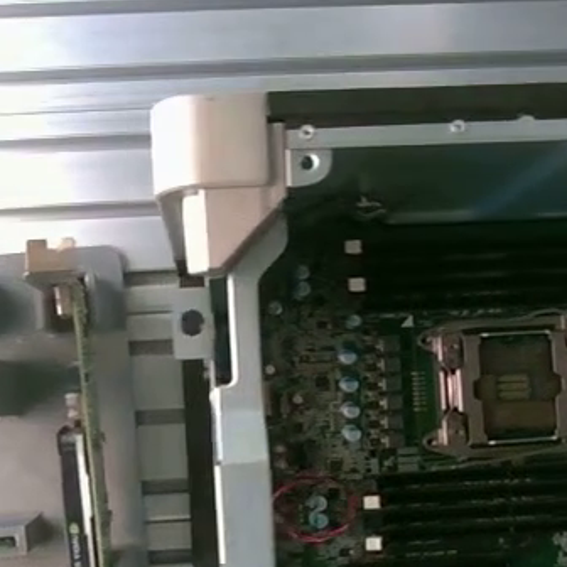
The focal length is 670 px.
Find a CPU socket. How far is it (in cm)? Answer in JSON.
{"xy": [515, 392], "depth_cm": 36.3}
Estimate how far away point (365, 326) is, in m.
0.364
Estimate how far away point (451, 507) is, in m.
0.361
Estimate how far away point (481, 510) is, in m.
0.362
